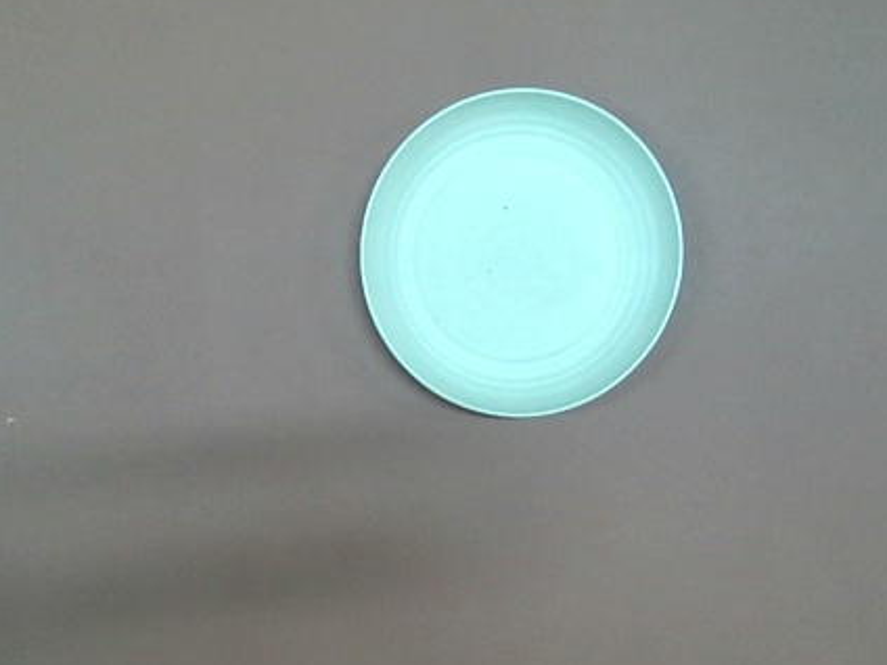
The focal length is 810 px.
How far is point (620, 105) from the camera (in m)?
0.569
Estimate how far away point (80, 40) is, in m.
0.562
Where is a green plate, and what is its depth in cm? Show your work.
Pixel: (519, 251)
Edge pixels: (520, 88), (520, 419)
Apparent span = 419 - 88 = 331 px
Actual span: about 22.8 cm
Depth = focal length * actual span / apparent span = 810 * 22.8 / 331 = 55.8 cm
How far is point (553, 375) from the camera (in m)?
0.587
